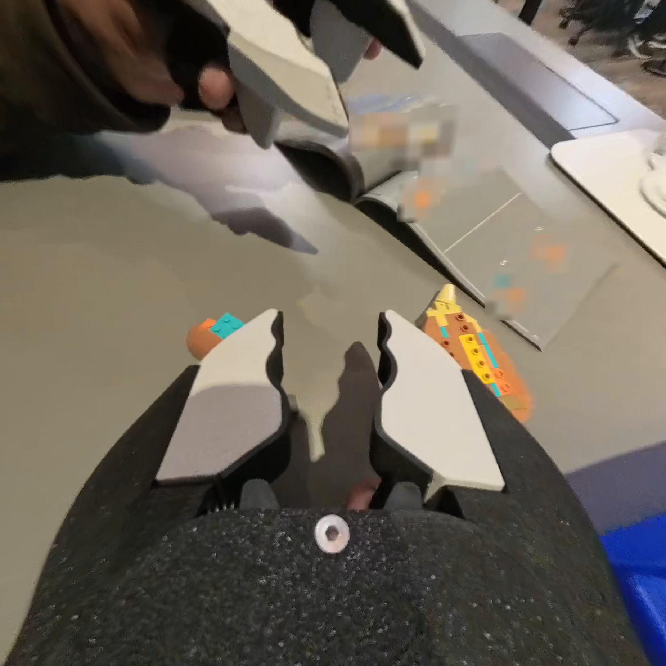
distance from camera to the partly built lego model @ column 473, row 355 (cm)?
17.5 cm from the camera.

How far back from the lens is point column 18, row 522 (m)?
I'd say 0.138 m.

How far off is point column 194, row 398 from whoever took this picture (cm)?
About 8.0 cm.

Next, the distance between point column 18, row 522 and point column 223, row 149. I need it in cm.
I get 30.6 cm.

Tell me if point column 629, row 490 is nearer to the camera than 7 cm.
No.

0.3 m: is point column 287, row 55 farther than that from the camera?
No.

